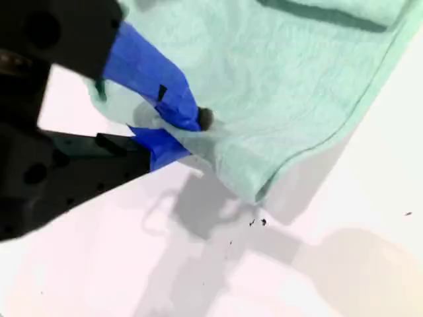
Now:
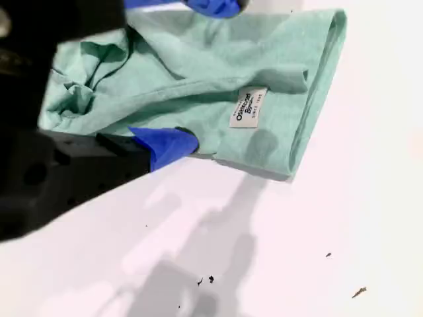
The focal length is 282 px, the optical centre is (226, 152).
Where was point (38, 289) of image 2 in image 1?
[91, 212]
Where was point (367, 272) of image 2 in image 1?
out of view
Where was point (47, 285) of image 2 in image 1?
[98, 210]
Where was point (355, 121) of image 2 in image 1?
out of view
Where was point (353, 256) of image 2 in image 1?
out of view
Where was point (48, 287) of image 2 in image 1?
[99, 211]
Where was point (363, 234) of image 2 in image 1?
out of view
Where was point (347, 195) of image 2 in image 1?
out of view
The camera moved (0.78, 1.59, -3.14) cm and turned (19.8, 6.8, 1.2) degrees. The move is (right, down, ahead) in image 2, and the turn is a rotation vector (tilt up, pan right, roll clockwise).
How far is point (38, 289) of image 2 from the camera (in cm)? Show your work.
In image 1: (91, 212)
Lens distortion: too large to triangulate
Estimated depth ≈ 21.4 cm
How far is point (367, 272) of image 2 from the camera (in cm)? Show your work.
In image 1: out of view, so can't triangulate
Estimated depth ≈ 13.0 cm
